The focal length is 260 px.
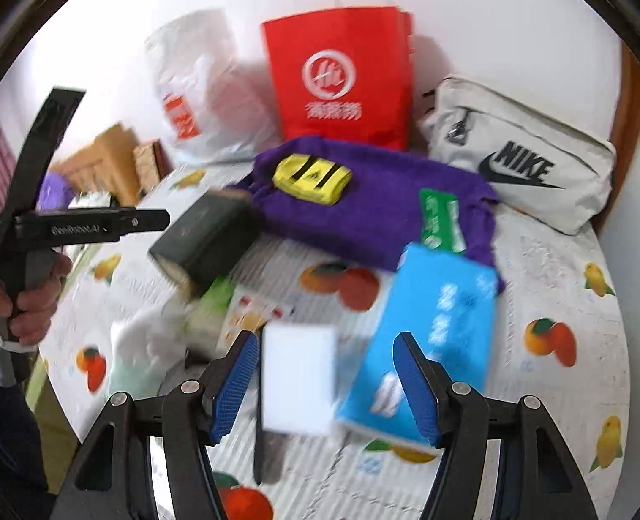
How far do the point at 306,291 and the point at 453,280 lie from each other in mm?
145

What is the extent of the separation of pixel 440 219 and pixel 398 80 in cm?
21.6

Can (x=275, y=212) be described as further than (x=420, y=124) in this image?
No

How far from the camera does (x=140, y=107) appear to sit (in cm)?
62.1

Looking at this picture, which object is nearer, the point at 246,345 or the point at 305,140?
the point at 246,345

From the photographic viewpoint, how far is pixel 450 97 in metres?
0.314

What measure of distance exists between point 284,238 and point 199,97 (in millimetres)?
304

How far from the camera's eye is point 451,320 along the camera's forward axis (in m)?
0.162

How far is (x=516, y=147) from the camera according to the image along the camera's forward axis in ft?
0.873

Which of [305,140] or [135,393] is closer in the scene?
[135,393]

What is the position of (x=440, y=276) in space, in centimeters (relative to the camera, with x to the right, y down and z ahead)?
(9.5, 1.3, 18.8)

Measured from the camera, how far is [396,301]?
0.184 meters

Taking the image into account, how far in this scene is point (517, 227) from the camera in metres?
0.293

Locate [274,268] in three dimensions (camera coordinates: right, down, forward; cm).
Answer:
(-5.1, 1.0, 29.1)

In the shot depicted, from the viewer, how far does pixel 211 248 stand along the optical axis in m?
0.253

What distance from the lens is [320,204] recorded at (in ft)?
1.130

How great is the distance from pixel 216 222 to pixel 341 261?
0.473 ft
